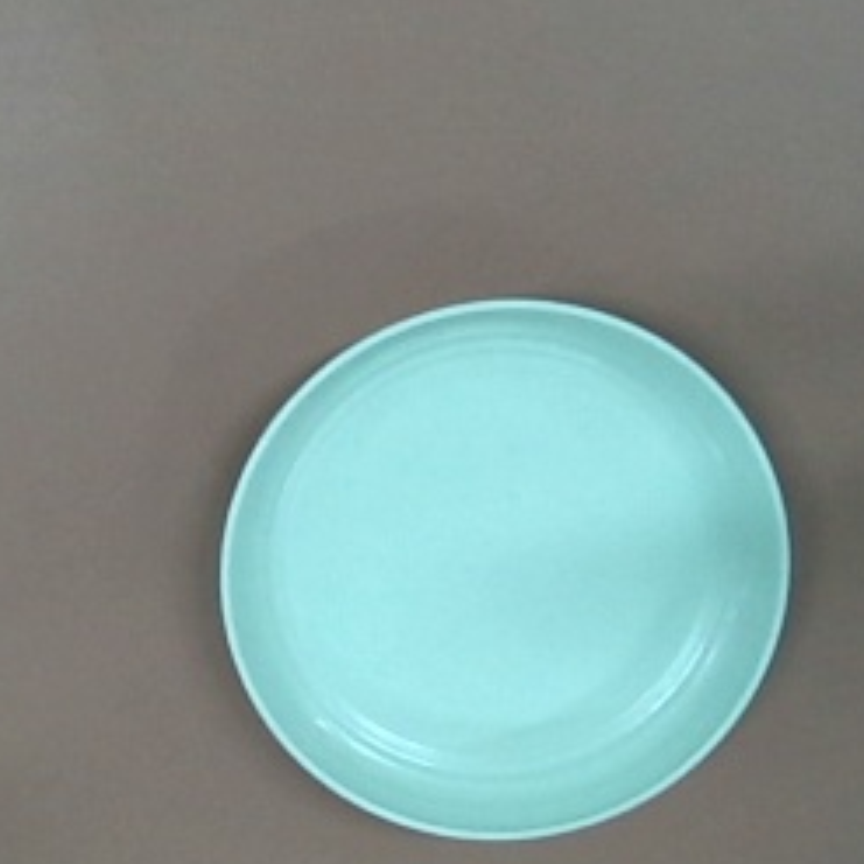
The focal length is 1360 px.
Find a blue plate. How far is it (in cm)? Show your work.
Location: (501, 557)
Endpoints: (222, 570), (788, 570)
Size in pixels = 788 - 222 = 566 px
Real size: about 20.0 cm
Distance from the camera = focal length * real size / size in pixels = 1360 * 20.0 / 566 = 48.1 cm
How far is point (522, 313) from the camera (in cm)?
46.2
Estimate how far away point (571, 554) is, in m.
0.49
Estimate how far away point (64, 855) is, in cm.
53.3
